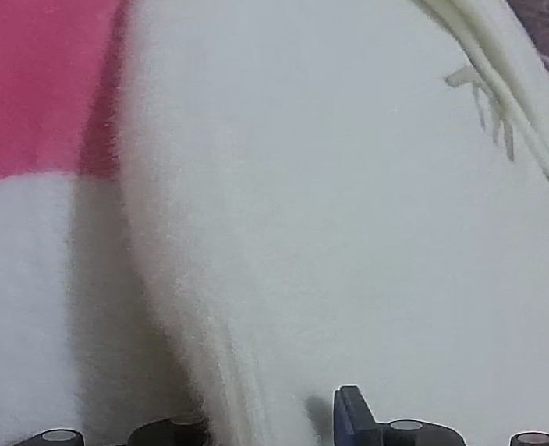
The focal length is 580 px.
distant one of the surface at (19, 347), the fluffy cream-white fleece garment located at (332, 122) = The fluffy cream-white fleece garment located at (332, 122)
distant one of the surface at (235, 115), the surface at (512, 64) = The surface at (512, 64)
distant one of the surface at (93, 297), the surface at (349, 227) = The surface at (349, 227)
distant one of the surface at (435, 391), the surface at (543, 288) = The surface at (543, 288)
